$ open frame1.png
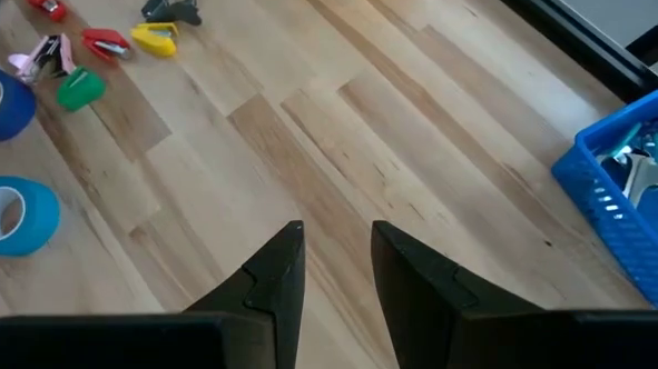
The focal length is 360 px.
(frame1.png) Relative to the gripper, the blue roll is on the left.
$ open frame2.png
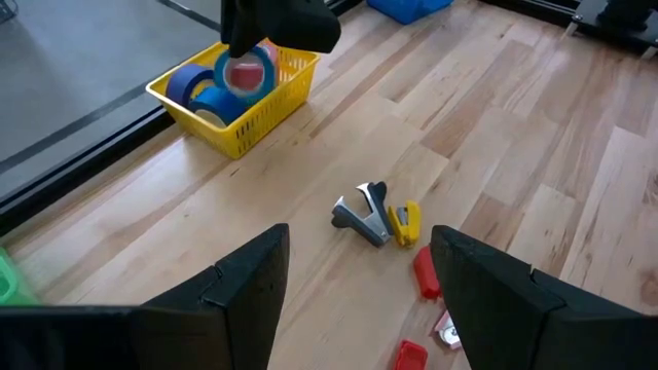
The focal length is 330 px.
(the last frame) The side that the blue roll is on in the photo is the left.
